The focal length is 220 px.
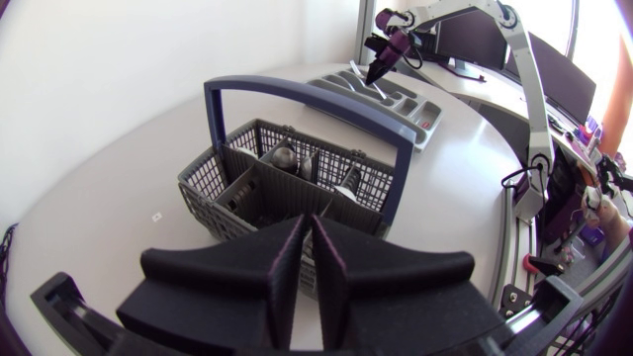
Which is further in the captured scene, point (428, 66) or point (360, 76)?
point (428, 66)

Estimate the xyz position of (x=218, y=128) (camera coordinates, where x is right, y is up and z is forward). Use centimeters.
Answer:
(-10.5, 3.9, 24.7)

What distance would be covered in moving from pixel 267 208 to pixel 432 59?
1.450 m

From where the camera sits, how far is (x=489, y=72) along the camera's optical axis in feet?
4.397

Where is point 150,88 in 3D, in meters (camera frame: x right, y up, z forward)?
(-0.466, 0.217, 0.525)

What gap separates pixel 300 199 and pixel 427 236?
8.65 inches

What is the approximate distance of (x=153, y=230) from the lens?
0.293 metres

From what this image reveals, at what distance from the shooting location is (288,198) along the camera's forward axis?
25.8cm

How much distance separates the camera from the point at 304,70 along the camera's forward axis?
33.41 inches

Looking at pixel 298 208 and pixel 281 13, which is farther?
pixel 281 13

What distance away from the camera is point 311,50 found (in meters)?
1.008

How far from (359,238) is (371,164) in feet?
0.644

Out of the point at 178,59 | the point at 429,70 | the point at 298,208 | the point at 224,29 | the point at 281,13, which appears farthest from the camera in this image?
the point at 429,70

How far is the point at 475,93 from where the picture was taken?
869mm

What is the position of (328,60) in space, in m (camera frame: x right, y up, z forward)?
(0.120, 0.557, 1.154)

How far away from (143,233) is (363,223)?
1.113ft

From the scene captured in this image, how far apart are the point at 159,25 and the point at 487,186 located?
0.940m

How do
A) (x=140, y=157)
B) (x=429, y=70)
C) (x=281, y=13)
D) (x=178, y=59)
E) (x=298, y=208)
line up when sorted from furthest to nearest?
(x=429, y=70)
(x=281, y=13)
(x=178, y=59)
(x=140, y=157)
(x=298, y=208)

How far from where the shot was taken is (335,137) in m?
0.494

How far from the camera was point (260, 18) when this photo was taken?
705mm

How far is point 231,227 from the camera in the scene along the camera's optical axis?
0.687 ft

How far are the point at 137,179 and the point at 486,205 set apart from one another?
72.5 centimetres

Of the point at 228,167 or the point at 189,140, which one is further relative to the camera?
the point at 189,140
